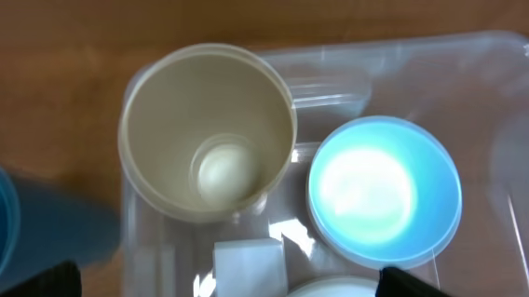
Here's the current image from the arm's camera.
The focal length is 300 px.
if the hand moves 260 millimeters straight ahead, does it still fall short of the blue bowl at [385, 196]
No
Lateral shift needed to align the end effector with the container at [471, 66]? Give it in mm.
Right 174 millimeters
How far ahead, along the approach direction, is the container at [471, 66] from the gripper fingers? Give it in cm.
15.7 centimeters
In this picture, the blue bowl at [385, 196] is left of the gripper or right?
Right
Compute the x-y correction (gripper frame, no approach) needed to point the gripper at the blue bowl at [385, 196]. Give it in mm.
Right 140 millimeters, then down 72 millimeters
